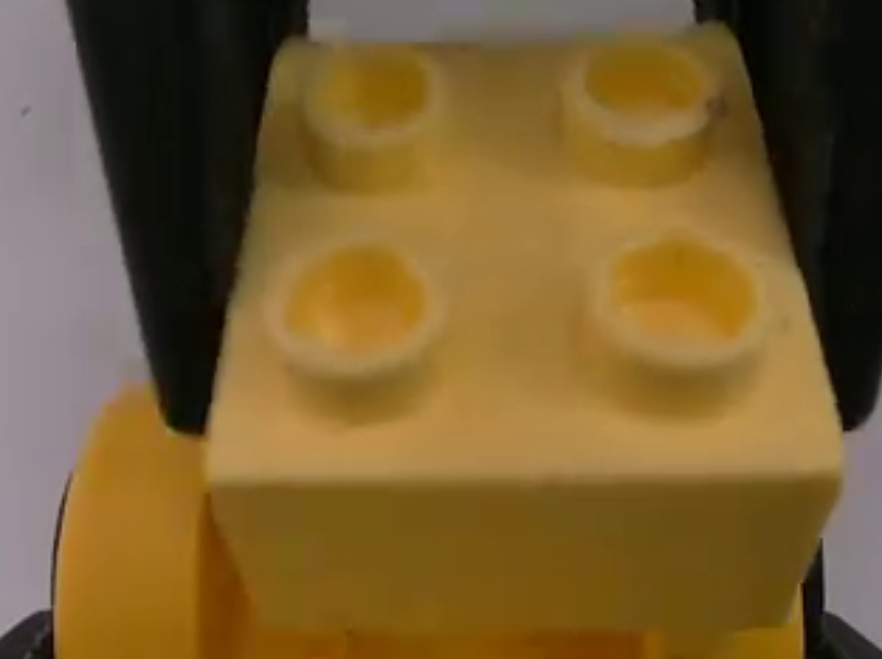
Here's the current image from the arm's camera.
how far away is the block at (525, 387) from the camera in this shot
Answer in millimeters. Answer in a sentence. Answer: The block at (525, 387) has a depth from the camera of 60 mm.
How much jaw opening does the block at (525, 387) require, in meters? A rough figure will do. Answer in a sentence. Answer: Edge to edge, the block at (525, 387) spans 0.03 m.
